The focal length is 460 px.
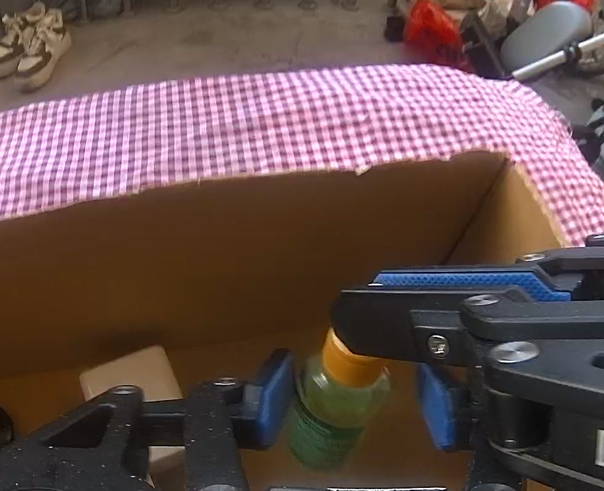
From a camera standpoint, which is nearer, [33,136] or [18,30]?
[33,136]

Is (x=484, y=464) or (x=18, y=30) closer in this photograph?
(x=484, y=464)

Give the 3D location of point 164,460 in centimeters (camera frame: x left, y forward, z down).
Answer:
(5.9, 17.2, 8.8)

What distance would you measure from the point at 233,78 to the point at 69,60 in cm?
101.3

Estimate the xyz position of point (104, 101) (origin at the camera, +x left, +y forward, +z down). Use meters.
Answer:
(0.156, 0.327, -0.111)

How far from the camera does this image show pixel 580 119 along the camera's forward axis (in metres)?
1.139

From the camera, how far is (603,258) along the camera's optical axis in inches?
4.18

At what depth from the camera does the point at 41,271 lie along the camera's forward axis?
156 mm

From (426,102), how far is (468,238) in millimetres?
189

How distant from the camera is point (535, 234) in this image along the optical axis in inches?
6.00

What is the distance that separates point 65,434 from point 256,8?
1.433m

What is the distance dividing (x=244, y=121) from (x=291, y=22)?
1.112 meters

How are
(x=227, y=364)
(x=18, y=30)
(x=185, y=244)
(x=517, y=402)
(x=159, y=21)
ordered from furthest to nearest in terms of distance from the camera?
(x=159, y=21) > (x=18, y=30) > (x=227, y=364) > (x=185, y=244) > (x=517, y=402)

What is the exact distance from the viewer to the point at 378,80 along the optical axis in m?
0.353

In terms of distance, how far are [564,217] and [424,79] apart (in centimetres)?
16.1

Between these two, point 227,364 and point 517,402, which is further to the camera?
point 227,364

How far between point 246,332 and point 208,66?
1045 mm

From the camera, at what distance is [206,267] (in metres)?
0.179

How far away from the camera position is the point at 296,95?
0.337 meters

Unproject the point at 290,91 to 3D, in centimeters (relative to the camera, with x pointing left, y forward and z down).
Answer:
(1.0, 33.9, -11.6)

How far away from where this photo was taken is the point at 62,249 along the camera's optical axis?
0.150m

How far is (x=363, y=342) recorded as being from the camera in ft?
0.376

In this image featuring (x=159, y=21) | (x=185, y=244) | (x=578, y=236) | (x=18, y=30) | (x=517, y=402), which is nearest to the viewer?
(x=517, y=402)
